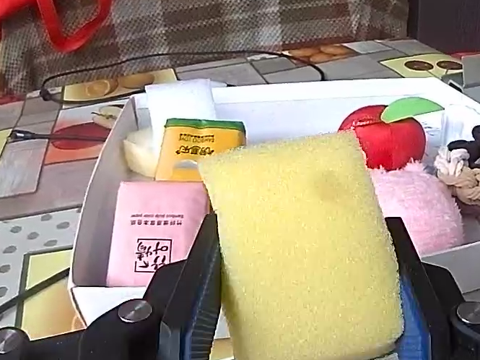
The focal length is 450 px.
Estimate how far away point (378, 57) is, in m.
0.630
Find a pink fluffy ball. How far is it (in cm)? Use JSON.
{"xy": [408, 193], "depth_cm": 23.7}
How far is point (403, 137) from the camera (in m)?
0.311
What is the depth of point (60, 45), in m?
0.624
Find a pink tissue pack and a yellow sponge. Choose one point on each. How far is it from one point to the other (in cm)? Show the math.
Pink tissue pack: at (156, 216), depth ~ 21.0 cm
Yellow sponge: at (308, 255), depth ~ 9.6 cm
Gap in the image plane ~ 7.6 cm
Depth gap = 21.0 - 9.6 = 11.4 cm
Straight-line distance = sqrt(gap in the image plane**2 + depth gap**2) = sqrt(7.6**2 + 11.4**2) = 13.7 cm
